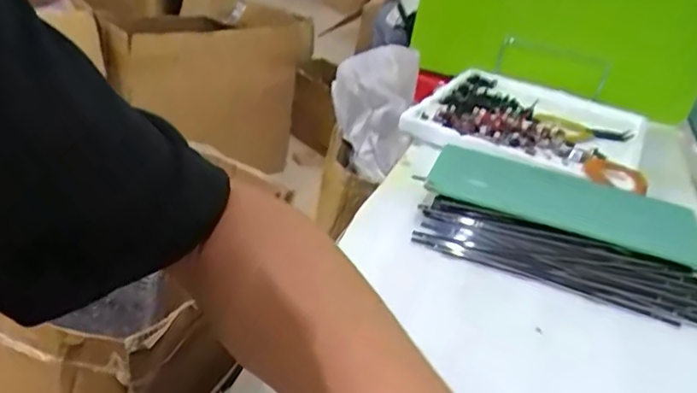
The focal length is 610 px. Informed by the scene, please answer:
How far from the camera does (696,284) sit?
44.9 centimetres

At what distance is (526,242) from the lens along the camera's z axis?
477mm

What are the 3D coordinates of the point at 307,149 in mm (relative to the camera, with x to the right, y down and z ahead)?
(-181, -207, 2723)

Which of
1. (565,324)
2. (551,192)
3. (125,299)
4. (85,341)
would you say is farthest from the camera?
(125,299)

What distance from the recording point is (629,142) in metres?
0.660

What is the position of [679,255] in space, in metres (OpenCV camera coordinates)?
(0.249, 0.045, 0.460)

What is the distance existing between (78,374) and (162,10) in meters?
2.007

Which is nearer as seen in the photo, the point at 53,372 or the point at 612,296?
the point at 612,296

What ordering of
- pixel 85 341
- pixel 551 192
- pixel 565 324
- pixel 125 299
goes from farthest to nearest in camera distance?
pixel 125 299, pixel 85 341, pixel 551 192, pixel 565 324

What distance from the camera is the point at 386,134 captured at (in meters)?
0.845

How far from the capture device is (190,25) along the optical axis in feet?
7.364

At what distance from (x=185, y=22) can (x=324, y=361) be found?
7.534 ft

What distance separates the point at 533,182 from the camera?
1.639 feet

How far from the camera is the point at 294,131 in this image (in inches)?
109.87

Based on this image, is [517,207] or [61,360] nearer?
[517,207]

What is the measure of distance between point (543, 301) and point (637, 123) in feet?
1.268

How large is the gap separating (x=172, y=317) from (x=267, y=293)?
16.94 inches

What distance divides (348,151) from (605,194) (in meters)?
0.408

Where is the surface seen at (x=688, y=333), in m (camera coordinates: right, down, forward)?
(0.236, 0.095, 0.425)

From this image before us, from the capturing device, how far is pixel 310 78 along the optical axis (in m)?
2.771

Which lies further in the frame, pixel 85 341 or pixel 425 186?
pixel 85 341

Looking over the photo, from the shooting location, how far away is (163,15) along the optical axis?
2.322 meters

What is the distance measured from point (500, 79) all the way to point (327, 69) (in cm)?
209.9
